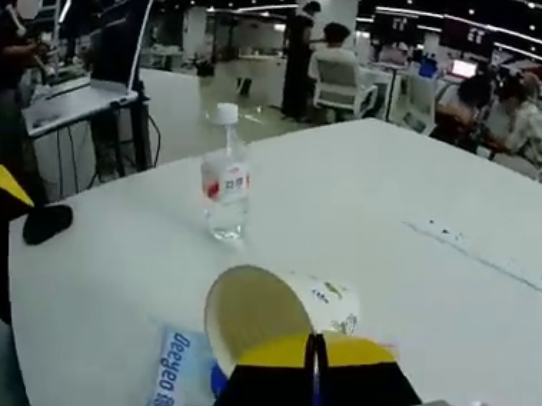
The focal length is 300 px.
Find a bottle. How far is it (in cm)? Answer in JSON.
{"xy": [225, 177], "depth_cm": 35.1}
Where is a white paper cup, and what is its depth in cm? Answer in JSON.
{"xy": [256, 306], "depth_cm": 13.8}
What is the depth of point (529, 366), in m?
0.243
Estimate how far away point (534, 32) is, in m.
3.761
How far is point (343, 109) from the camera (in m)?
2.864
